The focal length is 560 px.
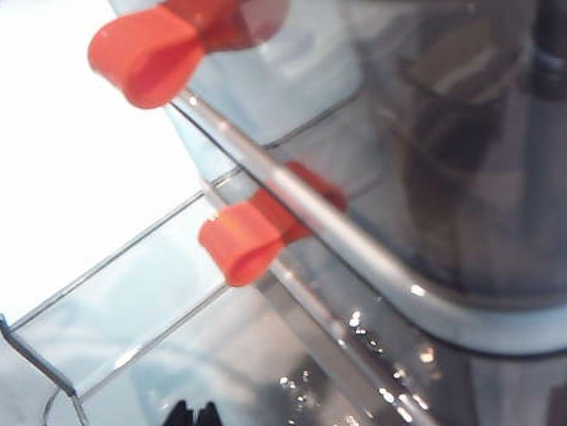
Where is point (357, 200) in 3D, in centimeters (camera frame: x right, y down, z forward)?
(1.0, -0.2, 7.7)

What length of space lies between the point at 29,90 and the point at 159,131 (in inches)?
8.59

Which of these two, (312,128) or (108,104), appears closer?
(312,128)

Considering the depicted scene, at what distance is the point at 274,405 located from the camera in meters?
0.265

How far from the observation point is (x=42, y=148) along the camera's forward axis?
0.502 m

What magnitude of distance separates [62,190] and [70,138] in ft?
0.237

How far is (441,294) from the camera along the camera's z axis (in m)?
0.070

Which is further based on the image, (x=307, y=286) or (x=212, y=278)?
(x=212, y=278)

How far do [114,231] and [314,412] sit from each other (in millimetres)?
209

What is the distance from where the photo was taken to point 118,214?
0.410 meters

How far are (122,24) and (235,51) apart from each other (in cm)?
2.0

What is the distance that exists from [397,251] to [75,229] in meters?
0.377

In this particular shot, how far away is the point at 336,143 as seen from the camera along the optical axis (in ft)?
0.236

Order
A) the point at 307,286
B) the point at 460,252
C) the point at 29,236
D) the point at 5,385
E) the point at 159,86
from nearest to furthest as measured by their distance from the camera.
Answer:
the point at 460,252, the point at 159,86, the point at 307,286, the point at 5,385, the point at 29,236

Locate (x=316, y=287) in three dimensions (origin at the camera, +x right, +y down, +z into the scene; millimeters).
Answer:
(8, 17, 132)

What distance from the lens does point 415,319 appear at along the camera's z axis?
7.5cm

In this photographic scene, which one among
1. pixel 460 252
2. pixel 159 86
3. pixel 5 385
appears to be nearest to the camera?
pixel 460 252

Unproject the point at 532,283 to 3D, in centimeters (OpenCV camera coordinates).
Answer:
(2.7, 0.8, 6.3)

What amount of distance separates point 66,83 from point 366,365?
21.35 inches

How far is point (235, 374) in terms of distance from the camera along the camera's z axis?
0.284 metres

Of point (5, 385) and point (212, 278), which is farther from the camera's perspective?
point (212, 278)

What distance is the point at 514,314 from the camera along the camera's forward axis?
0.065 m

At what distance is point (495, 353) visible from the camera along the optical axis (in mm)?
71
